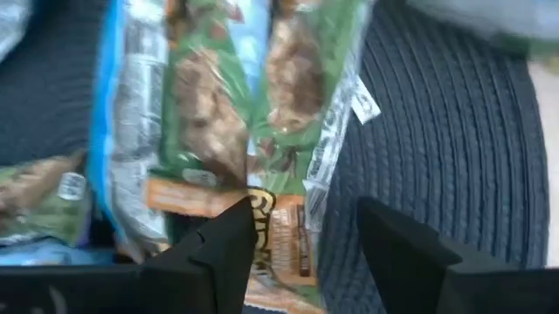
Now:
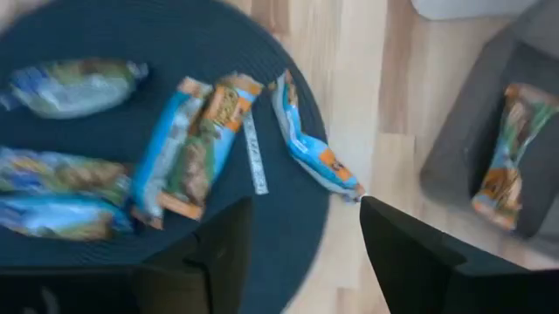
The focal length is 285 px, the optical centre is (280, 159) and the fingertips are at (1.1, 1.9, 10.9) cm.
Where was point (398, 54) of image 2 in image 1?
out of view
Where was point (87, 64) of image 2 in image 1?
out of view
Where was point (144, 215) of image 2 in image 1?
[137, 245]
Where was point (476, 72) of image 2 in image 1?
out of view
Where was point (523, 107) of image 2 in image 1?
out of view
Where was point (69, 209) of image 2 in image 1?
out of view
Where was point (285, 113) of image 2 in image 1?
out of view
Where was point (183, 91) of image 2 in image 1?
out of view
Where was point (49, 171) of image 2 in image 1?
out of view
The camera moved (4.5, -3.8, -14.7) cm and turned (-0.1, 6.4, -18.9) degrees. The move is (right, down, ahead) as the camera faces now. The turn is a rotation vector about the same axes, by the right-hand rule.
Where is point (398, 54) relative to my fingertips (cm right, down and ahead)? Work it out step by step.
In image 1: out of view, so can't triangulate
Estimated depth ≈ 27.5 cm
Right of the camera = (x - centre x) * depth / focal length = (398 - 280) * 27.5 / 285 = 11.4 cm
Down from the camera = (y - centre y) * depth / focal length = (54 - 159) * 27.5 / 285 = -10.1 cm
Offset = (right, down, depth) - fingertips = (11.4, -10.1, 27.5) - (1.1, 1.9, 10.9) = (10.3, -12.0, 16.6) cm
Between the fingers? no
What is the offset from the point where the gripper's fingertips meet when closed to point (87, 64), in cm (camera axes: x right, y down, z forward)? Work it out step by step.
In image 1: out of view, so can't triangulate
Estimated depth ≈ 24.6 cm
Right of the camera ≈ -16.9 cm
Down from the camera ≈ -8.3 cm
Offset = (right, down, depth) - fingertips = (-16.9, -8.3, 24.6) - (1.1, 1.9, 10.9) = (-18.0, -10.2, 13.7) cm
Between the fingers? no
